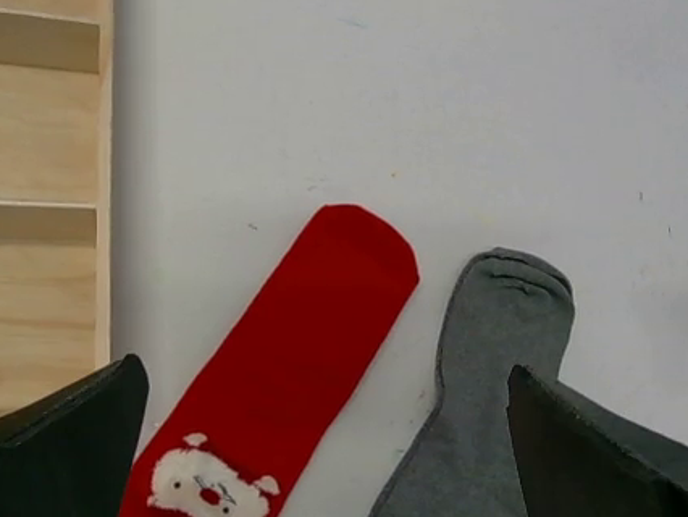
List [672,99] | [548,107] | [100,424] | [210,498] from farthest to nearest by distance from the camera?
1. [672,99]
2. [548,107]
3. [210,498]
4. [100,424]

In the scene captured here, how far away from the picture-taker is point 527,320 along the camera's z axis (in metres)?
0.42

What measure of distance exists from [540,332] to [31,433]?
14.80 inches

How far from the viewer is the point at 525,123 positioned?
49.3 centimetres

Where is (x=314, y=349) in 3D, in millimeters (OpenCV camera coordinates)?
(-17, 54, 371)

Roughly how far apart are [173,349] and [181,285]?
0.126 feet

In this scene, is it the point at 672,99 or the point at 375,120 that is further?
the point at 672,99

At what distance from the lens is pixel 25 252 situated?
344mm

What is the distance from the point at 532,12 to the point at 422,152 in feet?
0.60

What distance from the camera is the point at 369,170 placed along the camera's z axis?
0.43 m

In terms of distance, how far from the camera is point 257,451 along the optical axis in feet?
1.12

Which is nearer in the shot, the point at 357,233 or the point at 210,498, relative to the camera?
the point at 210,498

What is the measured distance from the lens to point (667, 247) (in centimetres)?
49.8

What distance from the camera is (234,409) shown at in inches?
13.56

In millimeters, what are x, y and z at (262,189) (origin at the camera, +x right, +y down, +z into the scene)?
(-51, -43, 404)

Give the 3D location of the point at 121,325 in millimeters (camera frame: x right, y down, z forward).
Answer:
(-123, 37, 350)

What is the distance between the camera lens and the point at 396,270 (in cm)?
40.6

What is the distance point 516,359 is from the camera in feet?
1.37

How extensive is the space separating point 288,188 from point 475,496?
227mm

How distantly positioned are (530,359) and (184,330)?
226mm

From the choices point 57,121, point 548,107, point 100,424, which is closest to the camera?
point 100,424

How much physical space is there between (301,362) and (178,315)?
0.247ft

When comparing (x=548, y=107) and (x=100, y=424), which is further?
(x=548, y=107)
